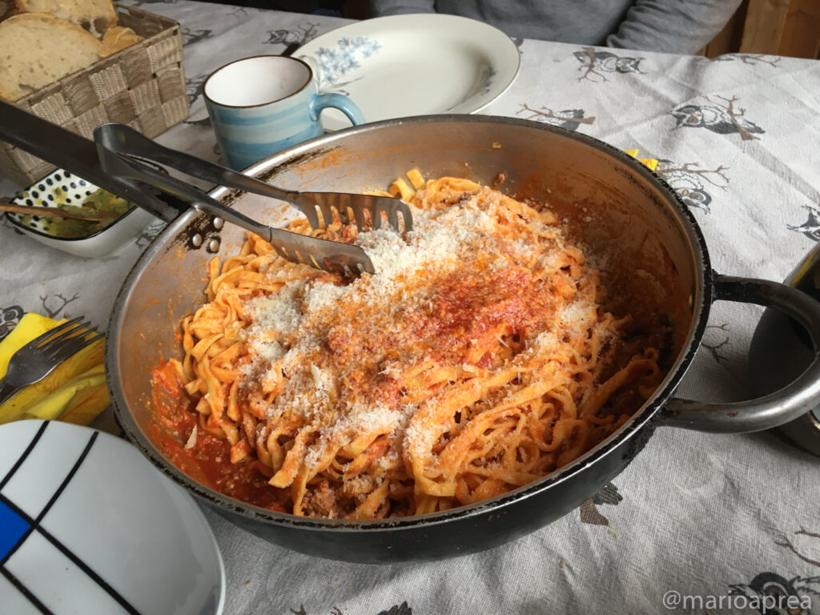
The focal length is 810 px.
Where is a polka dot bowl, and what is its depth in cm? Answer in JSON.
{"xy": [73, 195], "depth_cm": 63.1}
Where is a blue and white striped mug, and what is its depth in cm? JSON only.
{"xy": [267, 106], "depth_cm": 57.7}
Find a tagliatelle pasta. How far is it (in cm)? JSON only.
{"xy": [408, 364], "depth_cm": 47.8}
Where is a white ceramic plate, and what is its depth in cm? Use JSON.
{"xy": [412, 66], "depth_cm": 75.7}
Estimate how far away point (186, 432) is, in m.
0.497
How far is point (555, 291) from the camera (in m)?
0.525
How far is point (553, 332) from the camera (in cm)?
49.4
